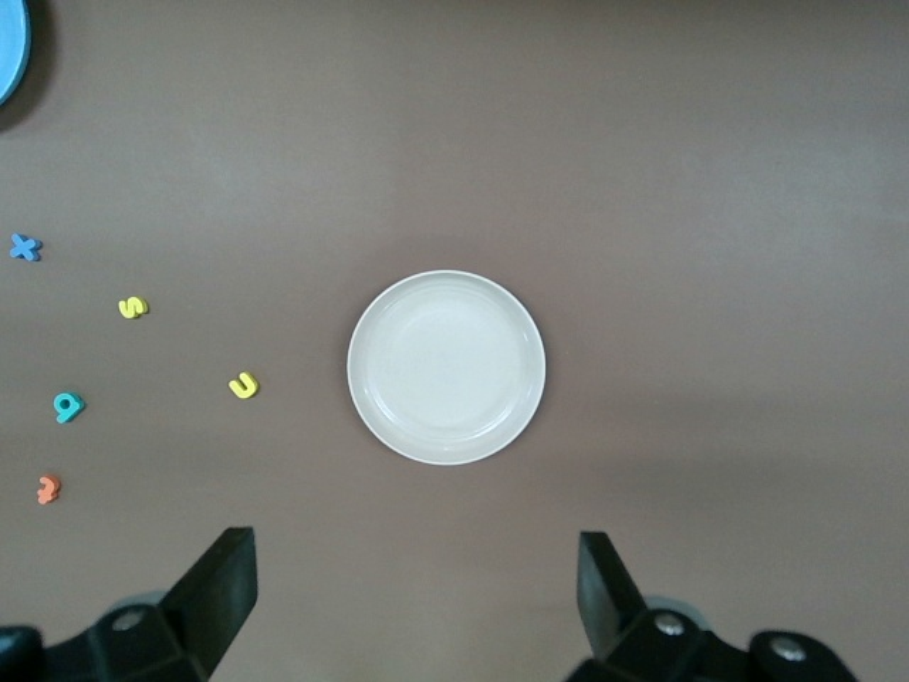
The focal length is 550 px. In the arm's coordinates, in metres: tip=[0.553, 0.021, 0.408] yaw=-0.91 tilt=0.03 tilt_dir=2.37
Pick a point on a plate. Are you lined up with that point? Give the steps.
Plate: at (446, 358)
Spot straight below the gripper: (455, 353)
Gap right in the image ≈ -0.009 m
Gap up in the image ≈ -0.005 m
Image right, in the arm's axes = (cos(yaw), sin(yaw)) = (cos(-0.91), sin(-0.91)) = (0.614, -0.790)
Image up, in the arm's axes = (-sin(yaw), cos(yaw)) = (0.790, 0.614)
Move = gap right * image right + gap up * image up = -0.009 * (0.614, -0.790) + (-0.005) * (0.790, 0.614) = (-0.009, 0.004) m
Goal = tip + move = (0.553, 0.021) + (-0.009, 0.004) = (0.544, 0.025) m
Distance to move = sqrt((-0.009)^2 + 0.004^2) = 0.010 m
Lined up (within 0.02 m)? 0.010 < 0.02, so yes
